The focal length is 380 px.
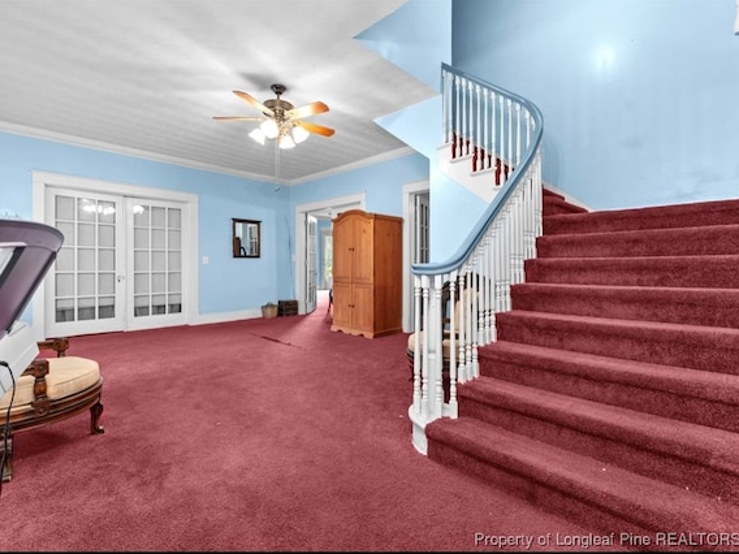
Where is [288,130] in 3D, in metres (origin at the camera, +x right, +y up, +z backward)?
(-0.82, 1.49, -3.84)

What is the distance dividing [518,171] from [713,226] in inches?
49.1

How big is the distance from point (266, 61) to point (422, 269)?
8.08ft

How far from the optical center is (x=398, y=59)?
3.34 metres

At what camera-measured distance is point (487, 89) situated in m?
3.72

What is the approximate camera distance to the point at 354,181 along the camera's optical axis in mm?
6379

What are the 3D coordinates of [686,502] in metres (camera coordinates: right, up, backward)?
(1.14, -0.81, -1.33)

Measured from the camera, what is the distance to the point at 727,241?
225 centimetres

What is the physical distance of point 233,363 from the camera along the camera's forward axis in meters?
3.85

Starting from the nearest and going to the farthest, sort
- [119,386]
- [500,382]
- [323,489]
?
[323,489]
[500,382]
[119,386]

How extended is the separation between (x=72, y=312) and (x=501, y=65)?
6626 millimetres

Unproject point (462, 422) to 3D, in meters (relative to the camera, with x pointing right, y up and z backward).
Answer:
(0.51, -0.79, -2.04)

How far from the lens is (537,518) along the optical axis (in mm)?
1500

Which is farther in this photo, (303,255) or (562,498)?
(303,255)

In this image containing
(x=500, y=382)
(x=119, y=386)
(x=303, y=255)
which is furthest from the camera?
(x=303, y=255)

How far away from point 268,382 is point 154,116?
3411mm

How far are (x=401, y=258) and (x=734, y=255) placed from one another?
3.92 metres

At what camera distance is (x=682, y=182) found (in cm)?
346

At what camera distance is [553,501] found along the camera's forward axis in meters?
1.52

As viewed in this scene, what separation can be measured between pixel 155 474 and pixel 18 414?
2.43 ft

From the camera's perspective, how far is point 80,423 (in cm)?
248

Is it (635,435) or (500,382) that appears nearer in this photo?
(635,435)
